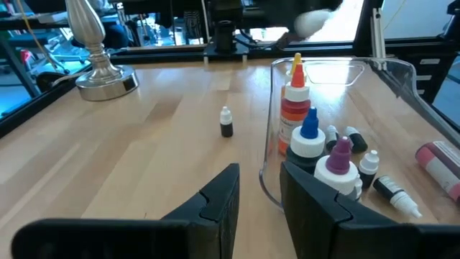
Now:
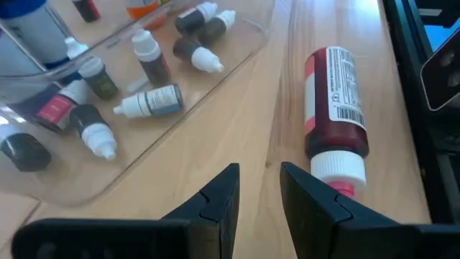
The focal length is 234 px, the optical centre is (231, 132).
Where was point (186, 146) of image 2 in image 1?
hidden
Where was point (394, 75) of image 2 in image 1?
out of view
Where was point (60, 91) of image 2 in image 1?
hidden
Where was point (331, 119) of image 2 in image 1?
out of view
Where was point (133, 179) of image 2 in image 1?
hidden
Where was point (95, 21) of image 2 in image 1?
[229, 135]
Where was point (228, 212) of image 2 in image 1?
on the gripper
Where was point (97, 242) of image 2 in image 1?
on the gripper
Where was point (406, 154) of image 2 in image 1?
out of view
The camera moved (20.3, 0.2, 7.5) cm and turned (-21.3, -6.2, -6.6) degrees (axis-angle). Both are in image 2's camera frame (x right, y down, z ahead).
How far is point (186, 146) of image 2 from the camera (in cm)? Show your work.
In image 1: hidden, so can't triangulate
Depth ≈ 16.9 cm
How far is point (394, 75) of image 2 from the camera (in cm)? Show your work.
In image 1: out of view, so can't triangulate
Depth ≈ 19.6 cm
